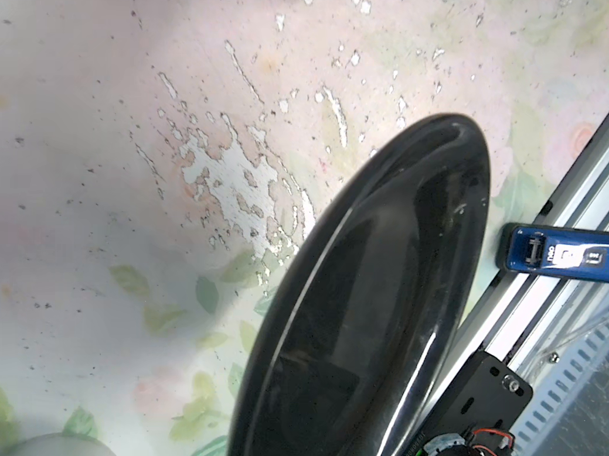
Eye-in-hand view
Determine whether the spot at (601, 410) is positioned farther from the camera than the spot at (170, 432). Answer in JSON.
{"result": true}
Let me know the depth of the spot at (72, 201). Report lengths in inches. Answer in JSON.
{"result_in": 9.0}
Which is closer: the spot at (579, 7), the spot at (429, 6)? Answer in JSON.
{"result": "spot at (429, 6)"}
What's the camera's distance to the spot at (47, 368), in inches? Answer in JSON.
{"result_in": 9.2}
what depth is the spot at (9, 287) at
Report lengths in inches. Answer in JSON.
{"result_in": 8.6}
What's the 3D distance the spot at (429, 6) to the spot at (170, 432), in inches? Answer in JSON.
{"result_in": 13.3}
